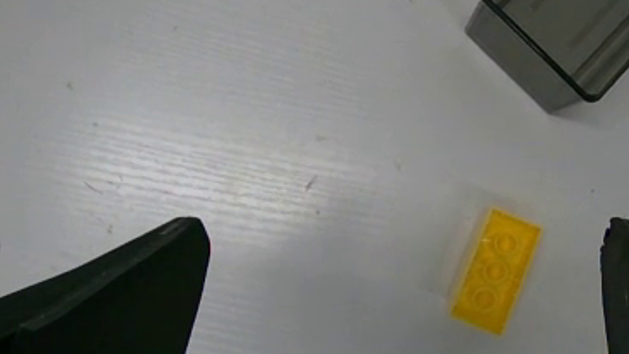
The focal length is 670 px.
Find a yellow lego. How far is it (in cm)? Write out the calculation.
Location: (487, 284)
Edges: (472, 323), (517, 218)
Apparent span = √((517 − 472)² + (323 − 218)²) = 114 px
True span ≈ 6.1 cm
Depth = focal length × true span / apparent span = 670 × 6.1 / 114 = 35.9 cm
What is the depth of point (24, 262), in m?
0.351
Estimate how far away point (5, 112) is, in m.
0.357
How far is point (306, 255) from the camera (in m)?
0.369
